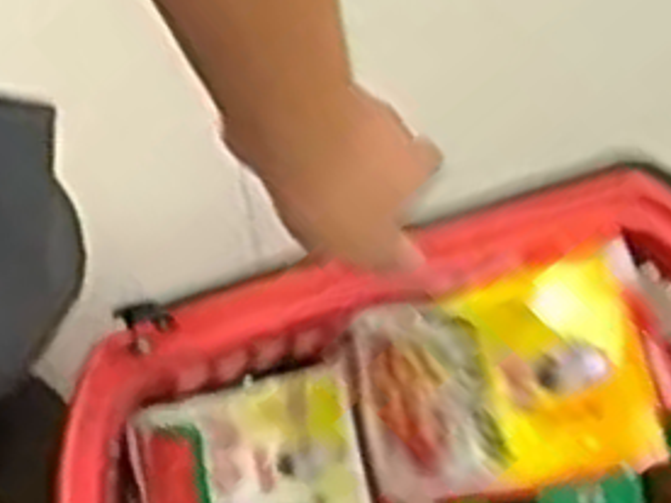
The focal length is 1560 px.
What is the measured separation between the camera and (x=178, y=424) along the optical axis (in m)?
1.006

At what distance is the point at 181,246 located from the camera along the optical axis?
110.6 cm

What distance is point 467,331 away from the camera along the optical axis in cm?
86.0

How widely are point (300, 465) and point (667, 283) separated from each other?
0.265m

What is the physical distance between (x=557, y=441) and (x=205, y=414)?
0.826ft

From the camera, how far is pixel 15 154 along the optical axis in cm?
58.4

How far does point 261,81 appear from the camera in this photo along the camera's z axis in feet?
1.724

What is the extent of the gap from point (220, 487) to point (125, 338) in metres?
0.116

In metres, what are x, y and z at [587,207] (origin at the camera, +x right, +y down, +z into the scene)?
(0.159, -0.028, 1.031)

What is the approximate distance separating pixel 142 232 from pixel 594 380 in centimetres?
38.3

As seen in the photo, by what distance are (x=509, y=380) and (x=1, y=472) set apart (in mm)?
566

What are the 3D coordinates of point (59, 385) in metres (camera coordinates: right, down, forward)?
(-0.230, 0.112, 1.284)

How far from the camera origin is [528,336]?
2.798ft

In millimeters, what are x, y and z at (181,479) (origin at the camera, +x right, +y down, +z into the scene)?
(-99, 147, 998)

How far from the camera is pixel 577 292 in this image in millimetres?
858

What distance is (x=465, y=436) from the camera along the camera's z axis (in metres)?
0.867

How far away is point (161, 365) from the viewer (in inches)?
40.87
